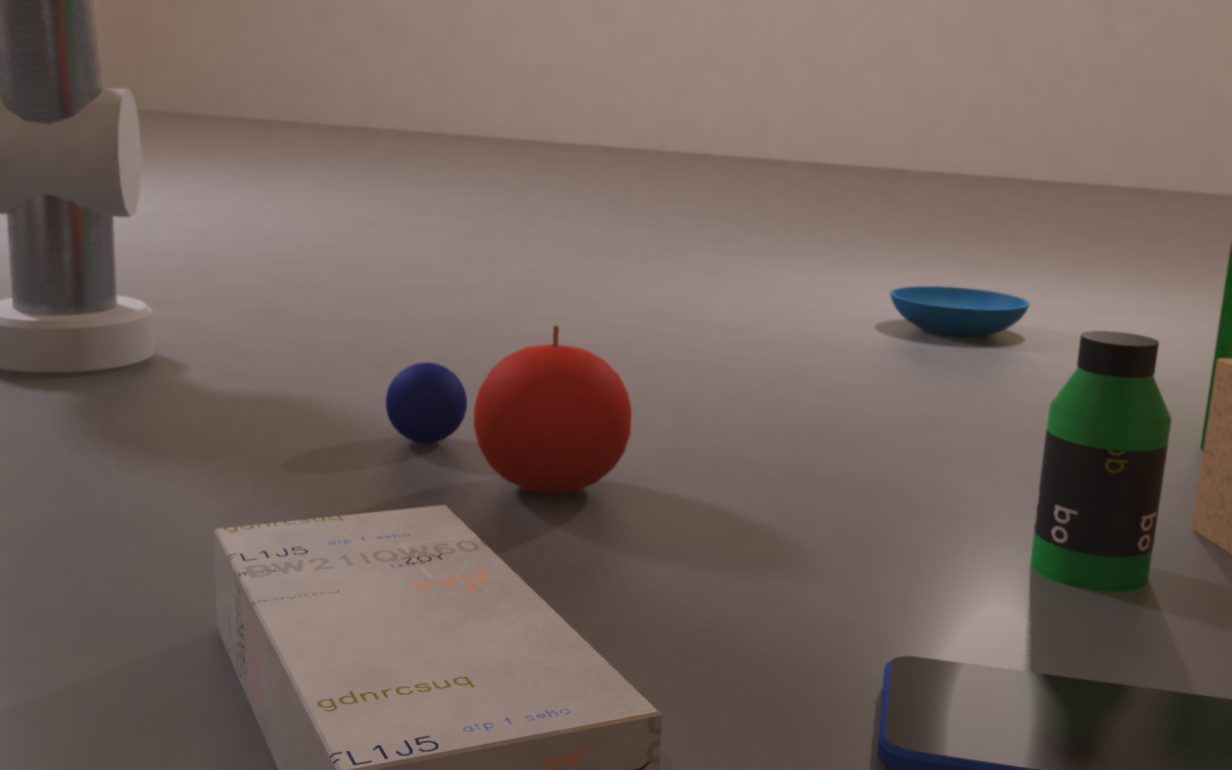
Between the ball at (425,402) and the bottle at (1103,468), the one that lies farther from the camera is the ball.
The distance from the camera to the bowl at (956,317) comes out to 1039 millimetres.
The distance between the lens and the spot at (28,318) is 810 millimetres.
